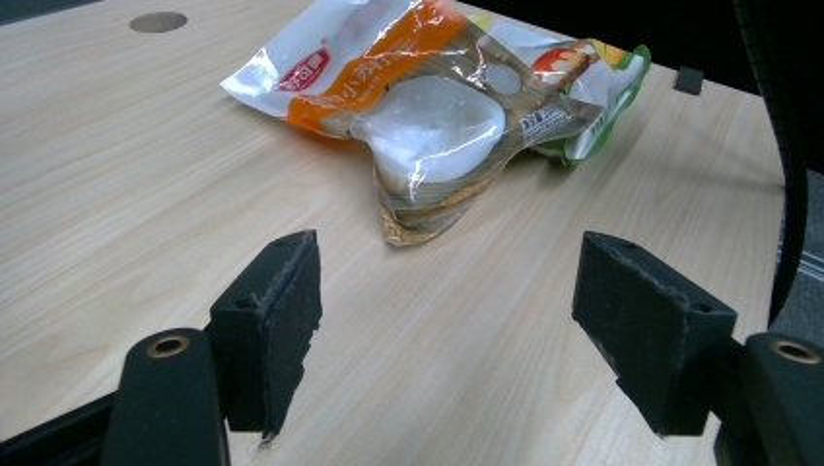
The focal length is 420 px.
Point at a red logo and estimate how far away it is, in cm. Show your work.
Position in the image: (304, 72)
Edges: (288, 90), (327, 51)
Size in the image = sqrt((327 - 288)**2 + (90 - 51)**2) = 55 px
Physical size ~ 3.9 cm
Depth = focal length * physical size / size in the image = 420 * 3.9 / 55 = 29.8 cm
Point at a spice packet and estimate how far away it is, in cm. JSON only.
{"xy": [381, 72], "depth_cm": 27.8}
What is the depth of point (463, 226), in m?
0.239
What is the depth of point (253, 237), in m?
0.225
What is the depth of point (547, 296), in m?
0.211
